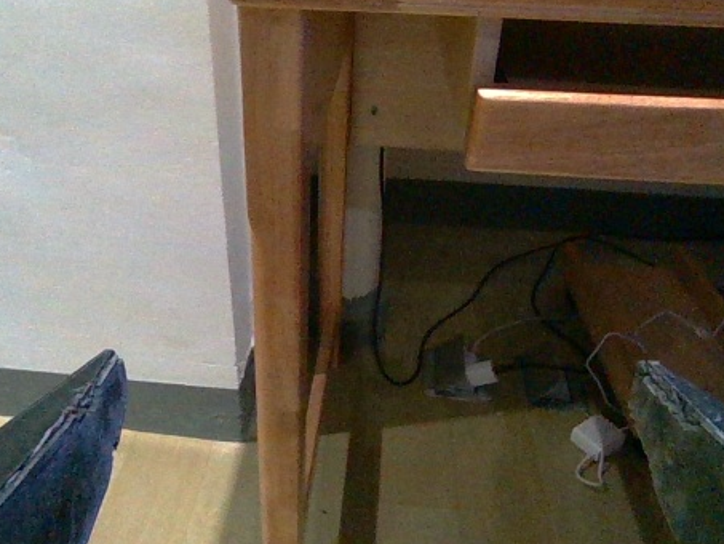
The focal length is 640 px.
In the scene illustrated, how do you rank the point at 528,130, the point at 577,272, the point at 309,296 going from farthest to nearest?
the point at 577,272, the point at 309,296, the point at 528,130

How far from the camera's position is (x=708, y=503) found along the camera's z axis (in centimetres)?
8.8

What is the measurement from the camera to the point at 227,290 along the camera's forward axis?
81.4 cm

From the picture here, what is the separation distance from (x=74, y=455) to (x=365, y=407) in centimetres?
99.7

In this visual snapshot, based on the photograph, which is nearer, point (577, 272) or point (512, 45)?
point (512, 45)

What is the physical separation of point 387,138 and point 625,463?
0.601 metres

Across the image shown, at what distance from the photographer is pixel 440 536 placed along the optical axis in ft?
2.867

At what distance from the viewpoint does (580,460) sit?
3.256 ft

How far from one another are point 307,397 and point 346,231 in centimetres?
47.9

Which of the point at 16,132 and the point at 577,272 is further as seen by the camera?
the point at 577,272

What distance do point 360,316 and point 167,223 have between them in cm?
43.4

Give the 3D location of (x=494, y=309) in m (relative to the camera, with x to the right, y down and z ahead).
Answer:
(0.262, 0.074, 1.292)

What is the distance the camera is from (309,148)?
1.384ft

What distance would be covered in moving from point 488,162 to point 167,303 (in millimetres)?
577

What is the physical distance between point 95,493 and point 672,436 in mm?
83

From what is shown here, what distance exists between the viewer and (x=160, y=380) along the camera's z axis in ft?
2.992

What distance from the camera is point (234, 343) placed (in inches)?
34.01

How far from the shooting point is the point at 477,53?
0.352 meters

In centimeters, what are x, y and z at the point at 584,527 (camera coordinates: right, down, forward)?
(30.1, 34.6, 89.9)

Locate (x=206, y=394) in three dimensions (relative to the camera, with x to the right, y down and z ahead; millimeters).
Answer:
(-226, 177, 922)

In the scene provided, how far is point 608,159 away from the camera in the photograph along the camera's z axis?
365mm

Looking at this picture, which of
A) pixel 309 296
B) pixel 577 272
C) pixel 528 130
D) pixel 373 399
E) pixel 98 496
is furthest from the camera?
pixel 577 272

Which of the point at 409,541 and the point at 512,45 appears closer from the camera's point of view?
the point at 512,45
